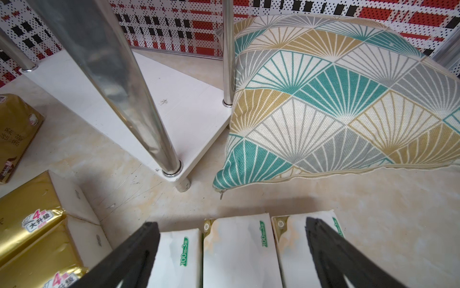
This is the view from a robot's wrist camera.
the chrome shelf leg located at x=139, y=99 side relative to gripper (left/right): left
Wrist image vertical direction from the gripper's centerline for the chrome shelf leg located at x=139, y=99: up
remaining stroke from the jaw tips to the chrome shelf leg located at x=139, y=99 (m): 0.08
